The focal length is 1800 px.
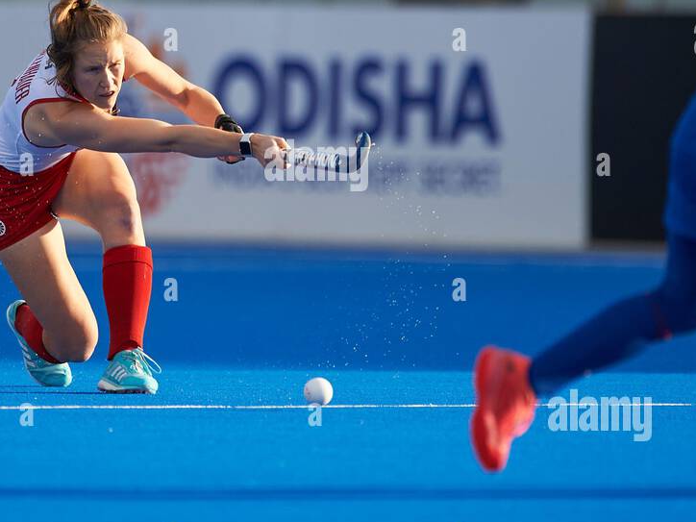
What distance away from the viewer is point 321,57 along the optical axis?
1304 centimetres

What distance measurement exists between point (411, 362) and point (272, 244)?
515 cm

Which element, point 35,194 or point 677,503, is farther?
point 35,194

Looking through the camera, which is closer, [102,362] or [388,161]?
[102,362]

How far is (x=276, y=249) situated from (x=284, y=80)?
1235 mm

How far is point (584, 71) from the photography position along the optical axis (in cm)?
1304

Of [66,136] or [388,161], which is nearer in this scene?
[66,136]

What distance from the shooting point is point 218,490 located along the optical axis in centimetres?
532

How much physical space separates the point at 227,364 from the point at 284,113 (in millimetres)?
5190

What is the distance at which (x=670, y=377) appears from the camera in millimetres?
7871

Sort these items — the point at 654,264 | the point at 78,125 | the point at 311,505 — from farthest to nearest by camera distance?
the point at 654,264 > the point at 78,125 > the point at 311,505

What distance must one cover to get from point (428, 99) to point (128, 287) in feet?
21.4

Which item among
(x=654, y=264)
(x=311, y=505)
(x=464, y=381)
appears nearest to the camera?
(x=311, y=505)

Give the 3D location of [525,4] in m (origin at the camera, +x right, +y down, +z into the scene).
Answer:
(1.52, -2.20, 15.36)

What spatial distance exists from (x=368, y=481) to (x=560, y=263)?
7120mm

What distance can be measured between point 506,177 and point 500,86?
2.17 ft

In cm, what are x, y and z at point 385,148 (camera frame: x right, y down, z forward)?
(27, -81, 1293)

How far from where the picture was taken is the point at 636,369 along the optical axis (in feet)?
26.6

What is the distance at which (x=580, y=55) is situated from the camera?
1307 centimetres

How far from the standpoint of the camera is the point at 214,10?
13.2m

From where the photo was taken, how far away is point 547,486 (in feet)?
17.9

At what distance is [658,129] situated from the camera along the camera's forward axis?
1292 centimetres

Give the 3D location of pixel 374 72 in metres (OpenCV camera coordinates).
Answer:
(0.19, -1.37, 13.03)
